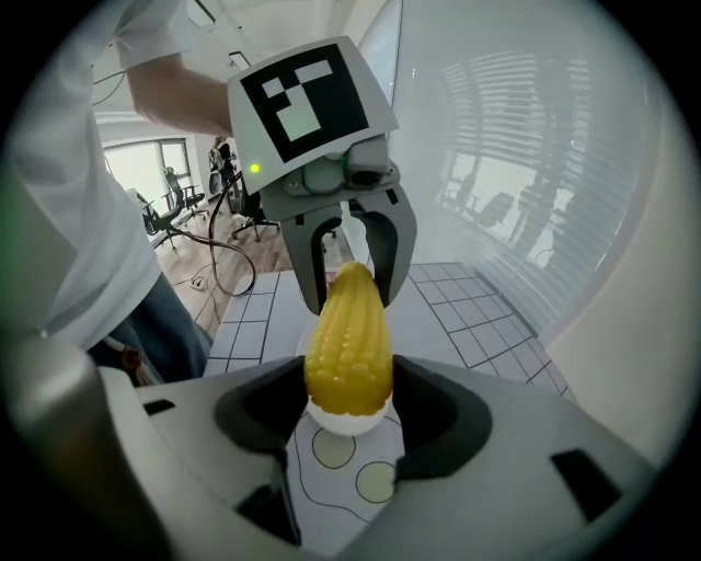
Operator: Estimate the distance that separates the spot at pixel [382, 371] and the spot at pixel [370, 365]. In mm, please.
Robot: 7 mm
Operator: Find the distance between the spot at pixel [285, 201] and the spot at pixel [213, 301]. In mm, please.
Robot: 1456 mm
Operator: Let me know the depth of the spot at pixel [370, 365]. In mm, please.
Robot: 73 mm
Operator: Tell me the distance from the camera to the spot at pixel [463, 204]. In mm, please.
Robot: 422 mm
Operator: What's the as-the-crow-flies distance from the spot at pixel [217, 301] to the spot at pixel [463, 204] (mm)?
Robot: 1604 mm
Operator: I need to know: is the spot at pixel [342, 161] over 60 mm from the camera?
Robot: yes
